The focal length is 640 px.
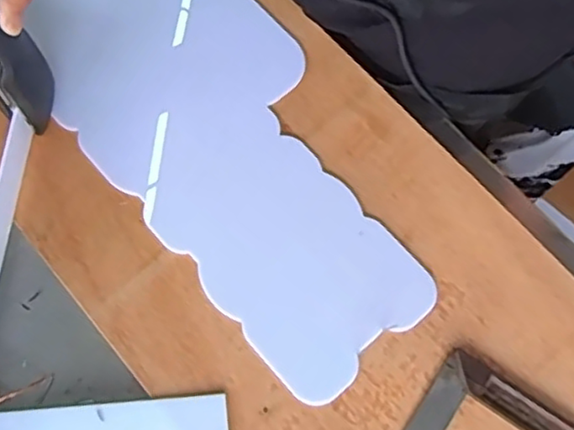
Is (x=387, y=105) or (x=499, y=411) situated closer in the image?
(x=499, y=411)

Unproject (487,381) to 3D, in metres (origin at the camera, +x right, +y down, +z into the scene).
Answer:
(0.157, 0.134, 0.548)

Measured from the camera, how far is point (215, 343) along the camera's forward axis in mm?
528

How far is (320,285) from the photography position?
553 millimetres

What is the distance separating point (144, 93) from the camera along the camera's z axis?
1.908 feet

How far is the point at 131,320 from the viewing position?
522mm

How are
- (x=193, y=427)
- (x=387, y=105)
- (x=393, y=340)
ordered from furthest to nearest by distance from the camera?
(x=387, y=105), (x=393, y=340), (x=193, y=427)

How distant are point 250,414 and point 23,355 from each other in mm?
197

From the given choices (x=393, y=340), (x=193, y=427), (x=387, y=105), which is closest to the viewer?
(x=193, y=427)

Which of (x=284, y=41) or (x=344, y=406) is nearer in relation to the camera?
(x=344, y=406)

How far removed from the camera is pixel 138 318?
52.4 centimetres

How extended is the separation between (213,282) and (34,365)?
169 mm

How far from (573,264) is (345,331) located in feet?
0.728

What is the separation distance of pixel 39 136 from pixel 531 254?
440 mm

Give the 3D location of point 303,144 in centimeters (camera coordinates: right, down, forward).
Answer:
(1.3, -6.3, 58.5)

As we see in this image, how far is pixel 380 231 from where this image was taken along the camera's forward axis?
22.53 inches

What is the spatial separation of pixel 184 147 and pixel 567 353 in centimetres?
36.3

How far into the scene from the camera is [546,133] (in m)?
0.912

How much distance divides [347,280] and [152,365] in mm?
179

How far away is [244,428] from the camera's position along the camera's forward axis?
0.514m

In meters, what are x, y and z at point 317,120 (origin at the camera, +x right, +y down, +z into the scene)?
(0.025, -0.085, 0.594)

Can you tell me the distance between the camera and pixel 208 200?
56.1 cm

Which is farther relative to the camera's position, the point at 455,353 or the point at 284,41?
the point at 284,41
